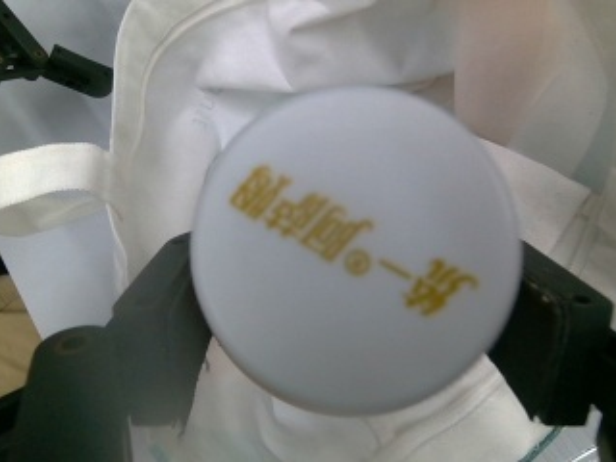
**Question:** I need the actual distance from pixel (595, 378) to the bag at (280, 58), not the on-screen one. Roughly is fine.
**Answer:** 215 mm

